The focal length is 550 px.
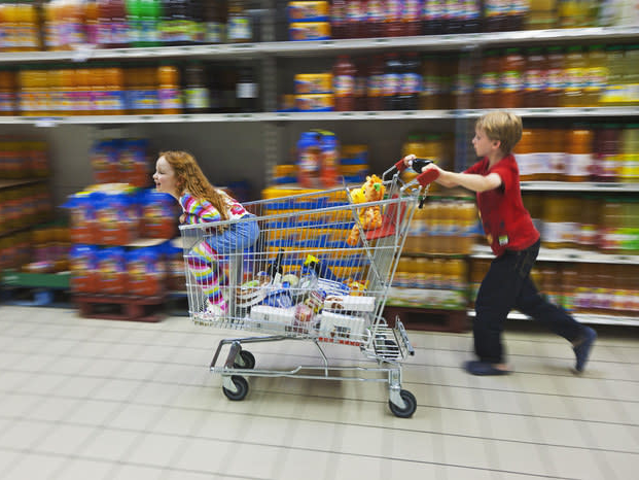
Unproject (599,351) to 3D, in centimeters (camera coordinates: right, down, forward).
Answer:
(174, 69, 348)

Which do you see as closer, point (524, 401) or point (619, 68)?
point (524, 401)

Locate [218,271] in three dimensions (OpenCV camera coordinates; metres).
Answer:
(-0.50, 0.16, 2.76)

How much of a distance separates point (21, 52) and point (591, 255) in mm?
4207

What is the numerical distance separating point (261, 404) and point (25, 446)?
1.10 m

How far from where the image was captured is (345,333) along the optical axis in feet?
8.67

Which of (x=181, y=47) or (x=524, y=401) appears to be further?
(x=181, y=47)

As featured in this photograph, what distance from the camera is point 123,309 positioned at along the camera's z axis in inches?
159

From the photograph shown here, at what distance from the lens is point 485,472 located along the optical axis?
90.0 inches

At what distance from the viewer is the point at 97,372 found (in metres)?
3.18

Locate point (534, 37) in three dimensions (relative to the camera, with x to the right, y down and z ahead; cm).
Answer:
(127, -120, 331)

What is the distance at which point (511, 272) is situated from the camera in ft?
9.74

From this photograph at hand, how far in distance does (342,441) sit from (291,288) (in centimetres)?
73

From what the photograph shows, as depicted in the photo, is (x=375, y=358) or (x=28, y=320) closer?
(x=375, y=358)

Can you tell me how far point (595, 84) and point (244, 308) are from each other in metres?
2.52

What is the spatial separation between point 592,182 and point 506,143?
1.01m

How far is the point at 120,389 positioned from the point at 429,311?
2.00 metres

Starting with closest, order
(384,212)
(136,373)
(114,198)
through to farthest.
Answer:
1. (384,212)
2. (136,373)
3. (114,198)

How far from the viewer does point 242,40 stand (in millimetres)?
3752

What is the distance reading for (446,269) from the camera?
3674 mm

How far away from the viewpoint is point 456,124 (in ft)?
12.9

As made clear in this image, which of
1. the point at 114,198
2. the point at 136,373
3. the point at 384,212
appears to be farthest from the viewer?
the point at 114,198

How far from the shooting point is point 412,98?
3601mm
